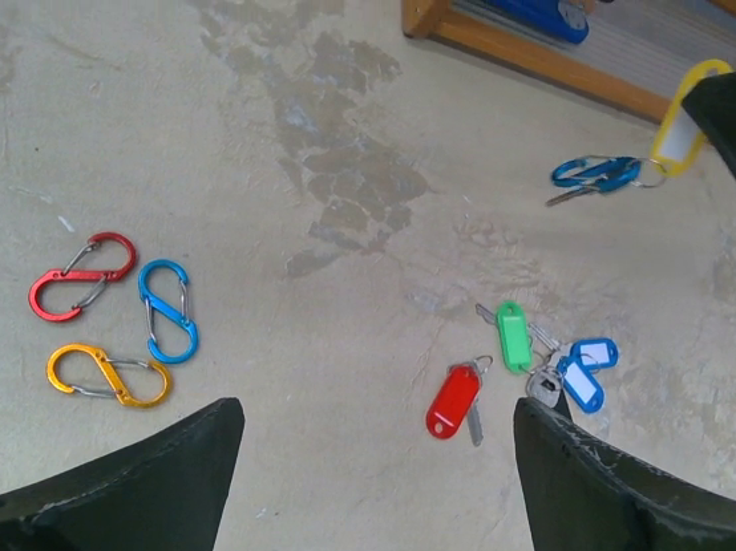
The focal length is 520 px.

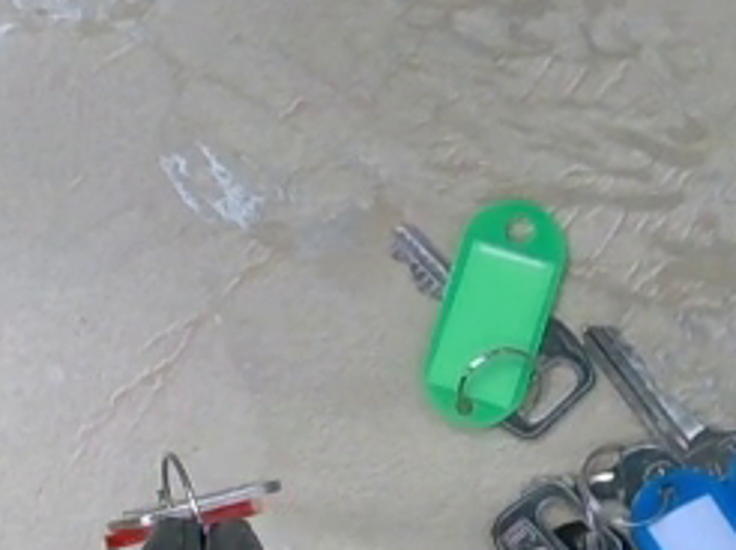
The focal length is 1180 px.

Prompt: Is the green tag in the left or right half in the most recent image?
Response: right

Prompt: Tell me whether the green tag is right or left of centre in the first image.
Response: right

